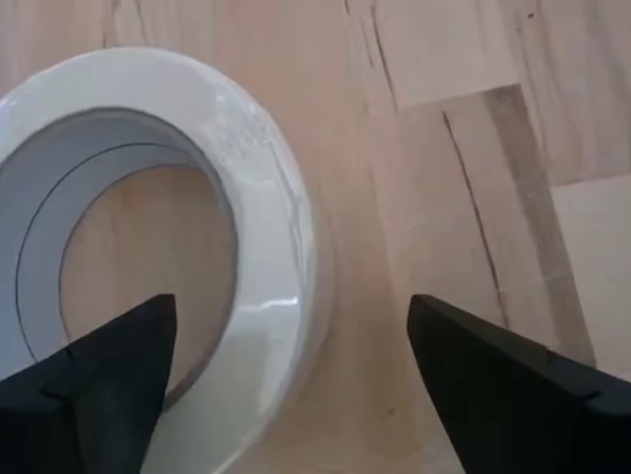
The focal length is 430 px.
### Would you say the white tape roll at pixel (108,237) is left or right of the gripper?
Left

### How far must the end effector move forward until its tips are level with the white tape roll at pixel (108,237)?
29 mm

